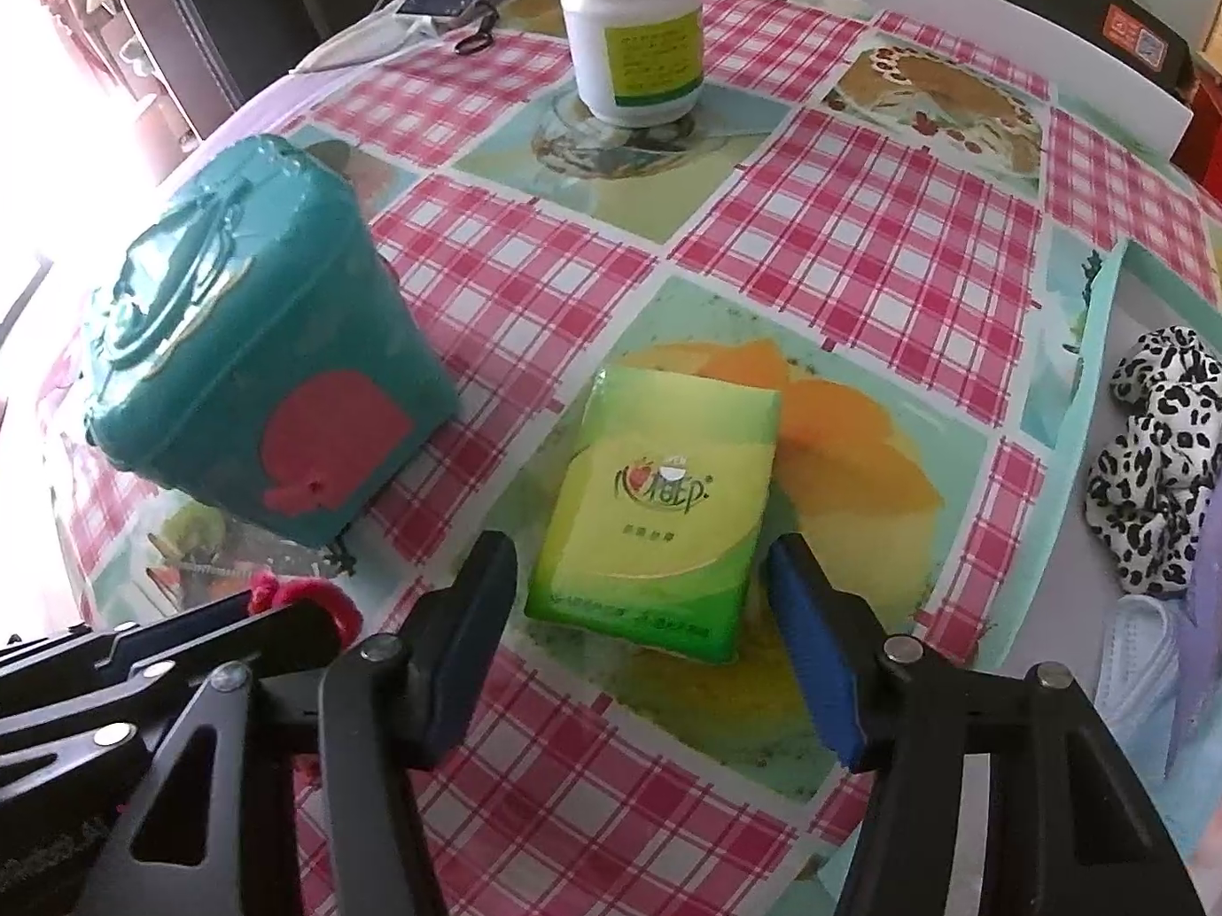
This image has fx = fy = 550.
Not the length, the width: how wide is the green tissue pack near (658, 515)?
about 4.5 cm
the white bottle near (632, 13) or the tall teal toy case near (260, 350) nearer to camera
the tall teal toy case
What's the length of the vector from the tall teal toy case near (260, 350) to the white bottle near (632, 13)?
about 17.4 cm
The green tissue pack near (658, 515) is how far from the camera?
about 11.4 cm
